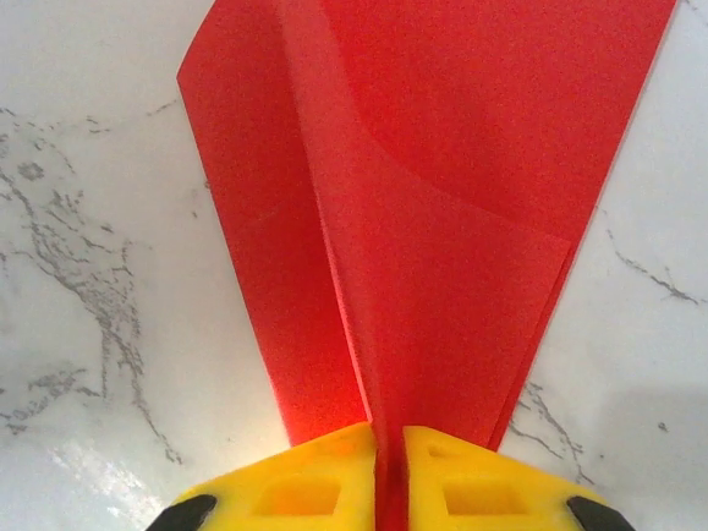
To get the red paper seen at 409,127 straight ahead of the gripper, up or down in its camera view?
=> Up
How far forward along the approach axis does the red paper seen at 409,127 sit relative to the gripper's fingertips?
=> Around 3.7 centimeters
Estimate the left/right move needed to align the gripper with the red paper seen at 409,127.
=> 0.3 centimeters right
